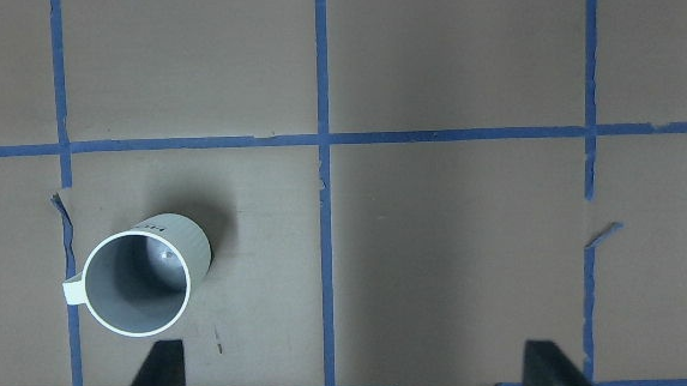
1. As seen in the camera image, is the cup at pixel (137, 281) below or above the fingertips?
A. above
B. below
A. above
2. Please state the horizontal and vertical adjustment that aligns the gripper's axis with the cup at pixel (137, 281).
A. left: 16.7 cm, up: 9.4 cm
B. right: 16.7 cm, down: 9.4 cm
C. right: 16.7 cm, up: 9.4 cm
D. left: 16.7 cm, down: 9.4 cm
D. left: 16.7 cm, down: 9.4 cm
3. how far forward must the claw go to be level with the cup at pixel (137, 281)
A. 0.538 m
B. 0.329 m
B. 0.329 m
